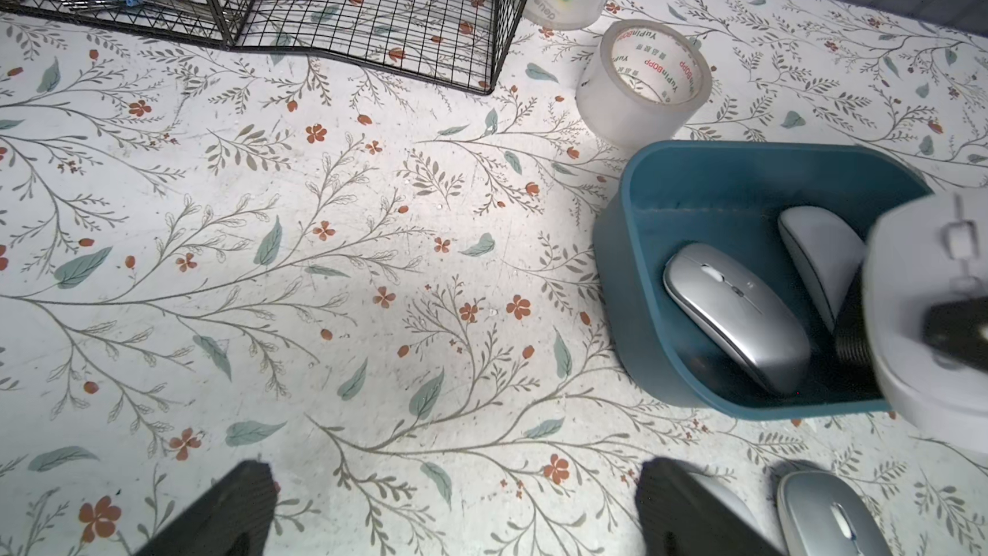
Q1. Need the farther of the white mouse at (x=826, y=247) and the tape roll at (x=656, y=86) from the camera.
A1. tape roll

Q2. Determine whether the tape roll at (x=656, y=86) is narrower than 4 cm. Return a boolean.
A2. false

